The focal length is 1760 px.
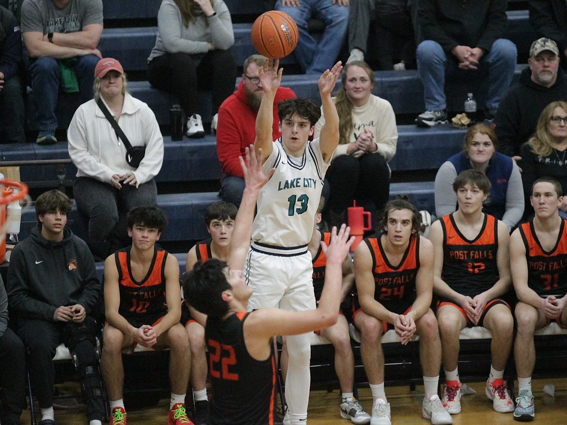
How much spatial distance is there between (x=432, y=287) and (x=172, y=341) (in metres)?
1.99

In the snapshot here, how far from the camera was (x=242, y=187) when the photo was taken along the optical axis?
1409 centimetres

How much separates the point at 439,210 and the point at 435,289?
1374 mm

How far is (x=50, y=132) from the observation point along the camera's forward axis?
15824 millimetres

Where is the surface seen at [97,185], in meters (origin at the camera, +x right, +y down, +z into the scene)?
(-1.45, -0.21, 13.77)

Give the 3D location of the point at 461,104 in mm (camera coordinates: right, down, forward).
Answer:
(1795, -1092, 17732)

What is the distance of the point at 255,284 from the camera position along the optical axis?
10446 millimetres

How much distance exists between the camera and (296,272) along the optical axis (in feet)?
34.3

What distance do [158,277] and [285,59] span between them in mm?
6151

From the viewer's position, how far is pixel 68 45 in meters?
15.8

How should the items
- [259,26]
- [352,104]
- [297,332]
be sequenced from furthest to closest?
[352,104] → [259,26] → [297,332]

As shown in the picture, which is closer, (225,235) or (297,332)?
(297,332)

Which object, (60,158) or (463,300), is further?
(60,158)

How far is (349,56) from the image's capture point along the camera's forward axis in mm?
17796

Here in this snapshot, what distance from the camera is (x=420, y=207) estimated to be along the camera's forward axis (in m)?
15.9

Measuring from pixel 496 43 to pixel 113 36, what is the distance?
3.76 meters

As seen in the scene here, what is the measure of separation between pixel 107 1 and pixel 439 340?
6.91 m

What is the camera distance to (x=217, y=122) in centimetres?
1434

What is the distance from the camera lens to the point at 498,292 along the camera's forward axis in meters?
13.1

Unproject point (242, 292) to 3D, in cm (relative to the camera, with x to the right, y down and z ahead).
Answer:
(-19, 36, 802)

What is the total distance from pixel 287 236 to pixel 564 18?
7.54 meters

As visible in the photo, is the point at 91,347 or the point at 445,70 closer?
the point at 91,347

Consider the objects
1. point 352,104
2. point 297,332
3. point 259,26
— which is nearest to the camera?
point 297,332
